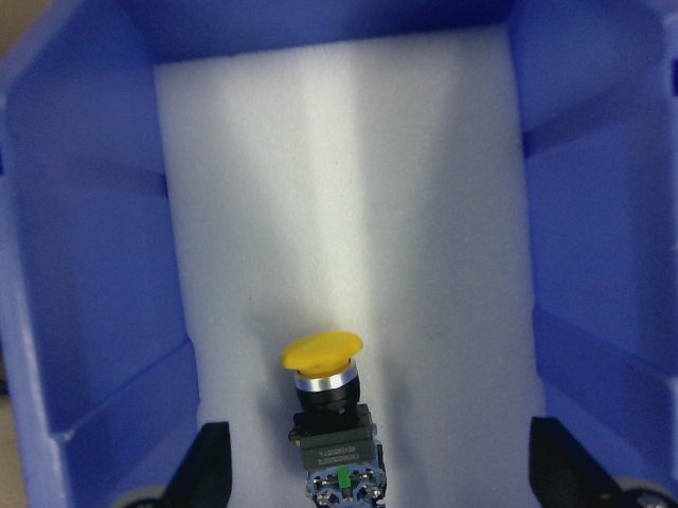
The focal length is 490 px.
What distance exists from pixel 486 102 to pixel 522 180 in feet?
0.135

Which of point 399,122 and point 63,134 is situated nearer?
point 63,134

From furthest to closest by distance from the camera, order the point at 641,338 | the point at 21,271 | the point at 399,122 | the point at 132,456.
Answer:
the point at 399,122 → the point at 132,456 → the point at 641,338 → the point at 21,271

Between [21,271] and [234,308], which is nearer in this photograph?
[21,271]

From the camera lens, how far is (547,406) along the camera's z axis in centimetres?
24.2

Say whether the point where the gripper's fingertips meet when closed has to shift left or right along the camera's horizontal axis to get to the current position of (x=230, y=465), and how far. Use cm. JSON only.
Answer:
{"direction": "left", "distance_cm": 4.5}

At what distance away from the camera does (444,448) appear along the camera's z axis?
248 mm

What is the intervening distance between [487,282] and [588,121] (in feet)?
0.299

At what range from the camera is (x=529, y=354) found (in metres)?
0.242

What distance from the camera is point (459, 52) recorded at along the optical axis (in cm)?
23.3

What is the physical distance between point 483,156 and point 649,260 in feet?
0.338

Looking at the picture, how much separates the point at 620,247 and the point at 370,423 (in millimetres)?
124

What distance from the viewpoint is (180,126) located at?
239mm

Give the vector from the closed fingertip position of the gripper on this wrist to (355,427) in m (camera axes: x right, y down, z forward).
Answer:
(-0.006, 0.017, 0.054)

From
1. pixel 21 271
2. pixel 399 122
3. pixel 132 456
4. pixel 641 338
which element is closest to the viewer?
pixel 21 271

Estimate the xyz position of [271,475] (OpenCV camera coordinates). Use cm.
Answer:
(-3.5, 11.3, 25.2)

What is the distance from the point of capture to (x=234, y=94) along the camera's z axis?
238 millimetres

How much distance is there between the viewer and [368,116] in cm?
23.7

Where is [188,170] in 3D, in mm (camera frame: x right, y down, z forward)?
(-74, -42, 240)

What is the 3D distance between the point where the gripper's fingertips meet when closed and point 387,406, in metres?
0.090

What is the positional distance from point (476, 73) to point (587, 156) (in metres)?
0.079

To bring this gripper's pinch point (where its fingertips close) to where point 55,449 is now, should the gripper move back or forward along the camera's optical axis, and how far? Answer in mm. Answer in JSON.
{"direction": "back", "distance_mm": 21}

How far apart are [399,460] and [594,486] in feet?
0.498

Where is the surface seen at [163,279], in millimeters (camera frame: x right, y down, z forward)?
(-81, 11, 226)

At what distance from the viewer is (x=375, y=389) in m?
0.248

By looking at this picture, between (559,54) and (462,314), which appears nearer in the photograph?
(559,54)

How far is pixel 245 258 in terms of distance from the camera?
24.3 centimetres
